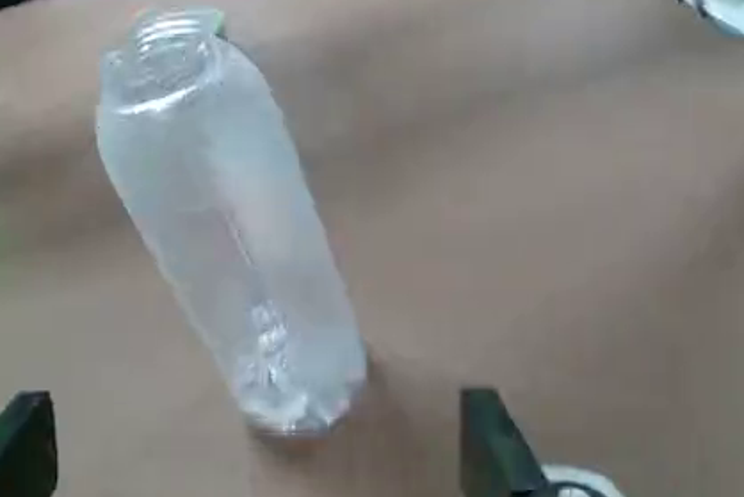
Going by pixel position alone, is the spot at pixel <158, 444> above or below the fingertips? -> The spot at pixel <158, 444> appears below the fingertips in the photo.
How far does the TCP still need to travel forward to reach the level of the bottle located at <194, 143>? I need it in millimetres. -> 153 millimetres more.
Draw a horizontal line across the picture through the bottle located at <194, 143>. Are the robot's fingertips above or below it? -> In the picture, the robot's fingertips are below the bottle located at <194, 143>.
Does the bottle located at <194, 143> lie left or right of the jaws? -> Confirmed: left.
